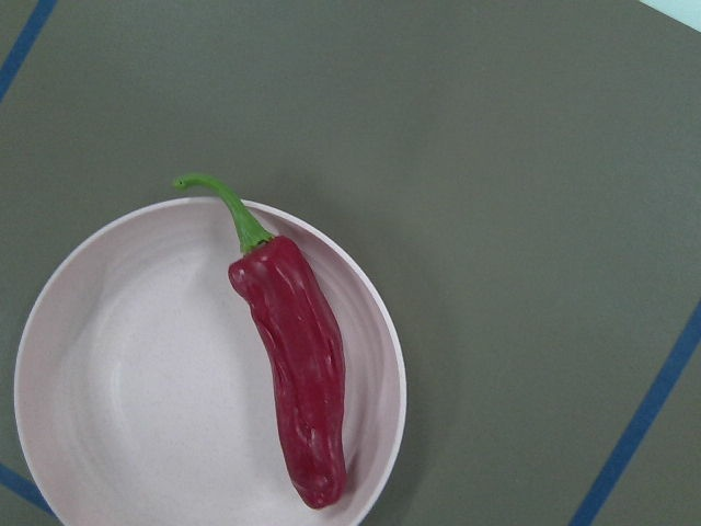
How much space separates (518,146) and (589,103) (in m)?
0.043

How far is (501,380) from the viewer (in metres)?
0.269

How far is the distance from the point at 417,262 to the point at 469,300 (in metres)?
0.034

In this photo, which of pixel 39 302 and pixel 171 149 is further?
pixel 171 149

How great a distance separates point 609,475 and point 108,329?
27.8 centimetres

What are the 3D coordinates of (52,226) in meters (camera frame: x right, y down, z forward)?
(-0.170, -0.022, 0.289)

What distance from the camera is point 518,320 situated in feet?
0.881

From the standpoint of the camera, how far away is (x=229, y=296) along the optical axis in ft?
0.899

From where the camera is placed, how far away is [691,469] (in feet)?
0.858

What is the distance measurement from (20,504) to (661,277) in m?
0.375

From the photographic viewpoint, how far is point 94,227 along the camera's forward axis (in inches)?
11.31

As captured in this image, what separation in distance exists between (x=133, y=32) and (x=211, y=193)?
103 millimetres

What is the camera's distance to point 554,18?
0.880 feet

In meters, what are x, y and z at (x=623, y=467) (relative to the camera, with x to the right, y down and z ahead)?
(0.142, 0.105, 0.264)

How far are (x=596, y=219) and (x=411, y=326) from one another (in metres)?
0.112

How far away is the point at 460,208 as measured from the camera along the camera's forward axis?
10.67 inches

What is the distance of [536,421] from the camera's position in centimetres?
26.8

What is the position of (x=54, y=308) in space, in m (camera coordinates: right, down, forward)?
(-0.153, 0.022, 0.262)

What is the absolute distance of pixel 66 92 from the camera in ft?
0.946
